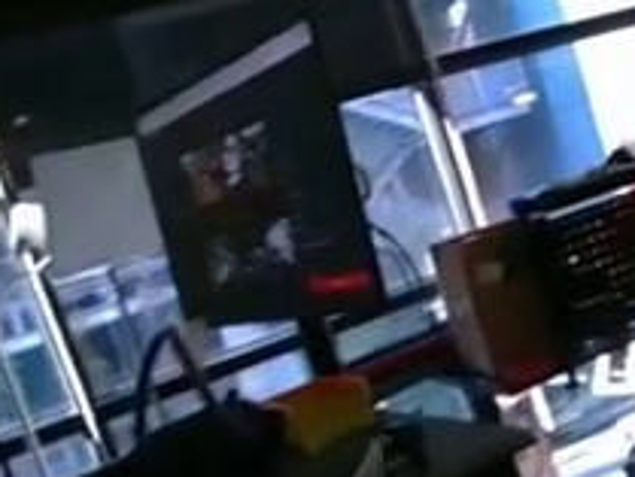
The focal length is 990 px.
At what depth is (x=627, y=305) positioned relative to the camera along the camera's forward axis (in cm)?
245.4

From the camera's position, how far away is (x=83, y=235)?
11.156ft

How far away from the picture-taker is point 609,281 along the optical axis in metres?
2.441

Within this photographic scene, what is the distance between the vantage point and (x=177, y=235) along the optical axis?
1.458 meters

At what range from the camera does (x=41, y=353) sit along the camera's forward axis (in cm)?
333.9

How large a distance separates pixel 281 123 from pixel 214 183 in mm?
206

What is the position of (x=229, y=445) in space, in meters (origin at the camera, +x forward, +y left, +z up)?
(0.389, 0.032, -0.079)

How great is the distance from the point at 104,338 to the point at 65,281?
0.720 feet

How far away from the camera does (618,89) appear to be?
3926 millimetres

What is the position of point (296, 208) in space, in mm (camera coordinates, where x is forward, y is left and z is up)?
(1162, 18, 34)

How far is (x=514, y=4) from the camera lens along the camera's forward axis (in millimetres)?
3856

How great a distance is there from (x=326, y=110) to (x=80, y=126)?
2.551 meters

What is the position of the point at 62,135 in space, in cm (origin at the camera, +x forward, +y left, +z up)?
(347.2, 79.5, 32.7)

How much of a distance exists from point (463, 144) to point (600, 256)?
1396 mm

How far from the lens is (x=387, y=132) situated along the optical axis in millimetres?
3715

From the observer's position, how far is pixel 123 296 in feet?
11.223

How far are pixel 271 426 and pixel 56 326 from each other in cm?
305.6
